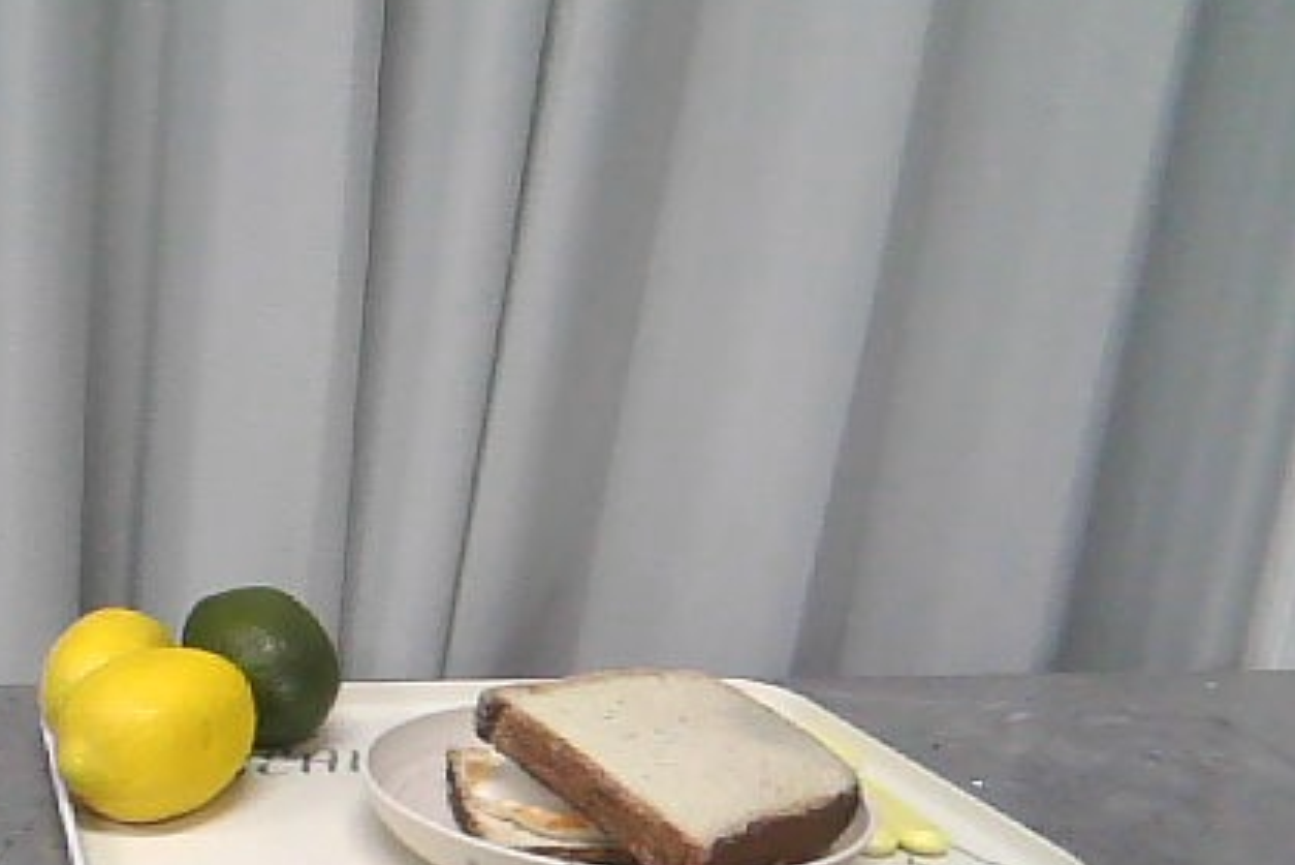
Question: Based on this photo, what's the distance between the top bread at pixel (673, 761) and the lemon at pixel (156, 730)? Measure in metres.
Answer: Approximately 0.185 metres

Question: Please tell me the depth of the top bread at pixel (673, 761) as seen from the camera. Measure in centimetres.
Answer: Approximately 54.1 centimetres

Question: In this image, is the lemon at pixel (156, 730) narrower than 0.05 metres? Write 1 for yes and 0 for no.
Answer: 0

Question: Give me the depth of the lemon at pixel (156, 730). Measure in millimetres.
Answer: Approximately 543 millimetres

